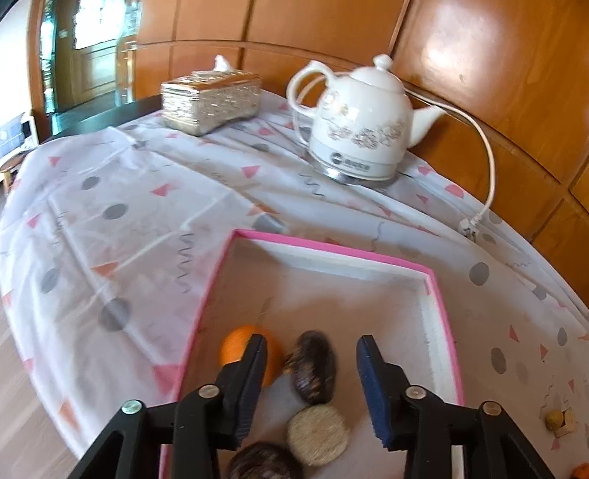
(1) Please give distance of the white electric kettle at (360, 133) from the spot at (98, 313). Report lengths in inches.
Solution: Taking depth into account, the white electric kettle at (360, 133) and the spot at (98, 313) are 14.0 inches apart.
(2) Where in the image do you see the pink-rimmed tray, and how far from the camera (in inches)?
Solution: (440, 303), 7.9 inches
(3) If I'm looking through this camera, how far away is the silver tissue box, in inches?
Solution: In camera coordinates, the silver tissue box has a depth of 15.7 inches.
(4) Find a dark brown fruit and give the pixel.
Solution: (314, 372)
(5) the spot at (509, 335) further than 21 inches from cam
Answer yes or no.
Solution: No.
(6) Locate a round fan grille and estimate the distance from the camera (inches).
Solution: The camera can't see the round fan grille from here.
